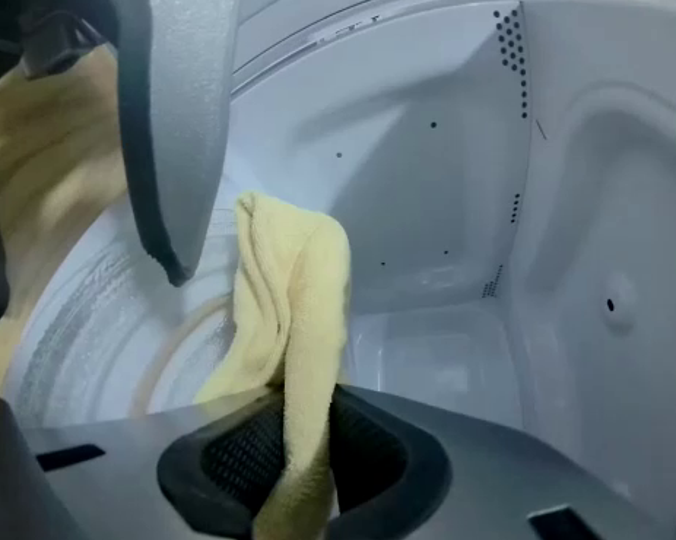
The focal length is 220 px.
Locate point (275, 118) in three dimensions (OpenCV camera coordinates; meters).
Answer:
(-0.034, -0.089, 0.111)

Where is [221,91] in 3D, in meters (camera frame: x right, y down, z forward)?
(-0.024, -0.040, 0.036)

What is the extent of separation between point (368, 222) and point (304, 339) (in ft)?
0.433

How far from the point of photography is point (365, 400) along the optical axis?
0.259 ft

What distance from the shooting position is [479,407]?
0.612 ft

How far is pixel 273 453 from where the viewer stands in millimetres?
75

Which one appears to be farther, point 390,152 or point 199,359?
point 390,152

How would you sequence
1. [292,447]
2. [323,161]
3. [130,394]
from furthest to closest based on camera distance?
[323,161]
[292,447]
[130,394]

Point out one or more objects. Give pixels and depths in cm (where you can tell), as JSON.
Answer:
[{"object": "white cavity wall", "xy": [564, 191]}, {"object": "yellow cloth", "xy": [294, 294], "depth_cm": 10.6}, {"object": "plate", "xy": [89, 324]}]

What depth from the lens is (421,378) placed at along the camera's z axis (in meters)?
0.232

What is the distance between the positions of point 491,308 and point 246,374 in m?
0.261

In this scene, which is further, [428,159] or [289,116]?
[428,159]

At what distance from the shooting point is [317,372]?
0.307 feet

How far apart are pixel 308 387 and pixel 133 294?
8.0 centimetres

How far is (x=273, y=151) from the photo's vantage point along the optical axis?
12.8cm

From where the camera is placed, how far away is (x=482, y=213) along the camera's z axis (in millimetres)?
164

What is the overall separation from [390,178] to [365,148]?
3.1 centimetres

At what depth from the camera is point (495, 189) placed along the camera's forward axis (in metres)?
0.141
